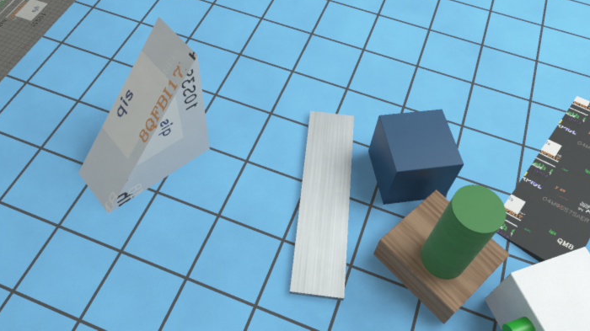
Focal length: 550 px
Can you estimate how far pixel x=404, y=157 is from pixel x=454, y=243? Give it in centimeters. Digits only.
7.6
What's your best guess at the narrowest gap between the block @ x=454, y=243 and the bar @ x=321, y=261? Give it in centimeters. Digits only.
1.8
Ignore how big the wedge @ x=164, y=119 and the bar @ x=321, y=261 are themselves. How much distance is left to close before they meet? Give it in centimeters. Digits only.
7.2
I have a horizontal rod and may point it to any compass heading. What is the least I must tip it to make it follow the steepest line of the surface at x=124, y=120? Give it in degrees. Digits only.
50
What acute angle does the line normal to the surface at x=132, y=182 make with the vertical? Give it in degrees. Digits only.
90
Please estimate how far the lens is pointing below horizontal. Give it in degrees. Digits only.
58
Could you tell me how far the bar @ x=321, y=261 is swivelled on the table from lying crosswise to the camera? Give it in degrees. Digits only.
84
